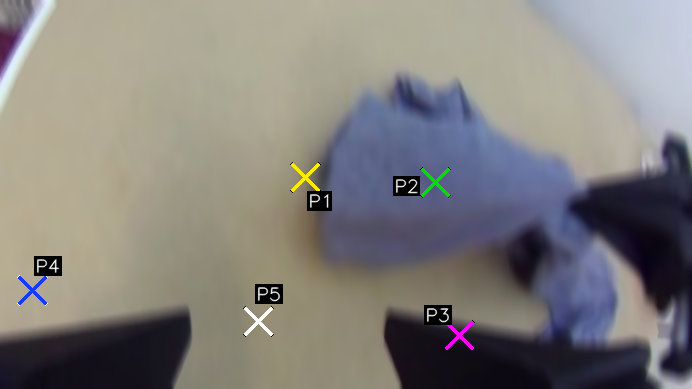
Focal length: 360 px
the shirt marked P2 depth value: 19.6 centimetres
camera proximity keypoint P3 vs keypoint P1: keypoint P3
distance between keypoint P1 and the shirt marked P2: 12.1 centimetres
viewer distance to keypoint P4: 18.4 centimetres
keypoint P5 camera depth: 24.9 centimetres
